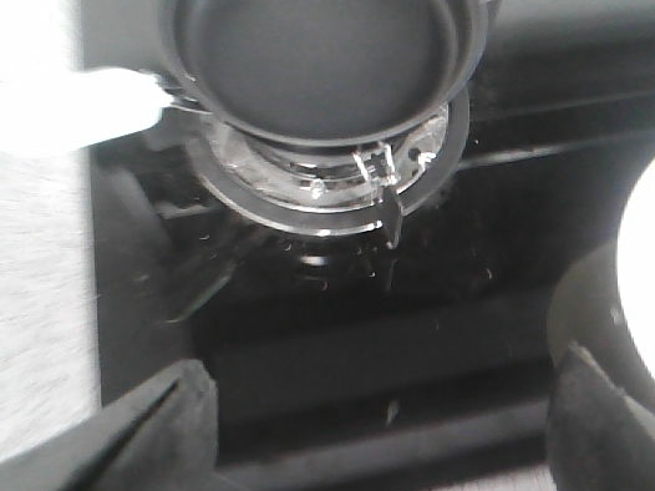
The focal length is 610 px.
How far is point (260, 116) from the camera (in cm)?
30.3
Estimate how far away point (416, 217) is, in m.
0.37
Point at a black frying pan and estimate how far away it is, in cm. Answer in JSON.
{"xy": [316, 74], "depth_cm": 32.0}
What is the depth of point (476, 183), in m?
0.38
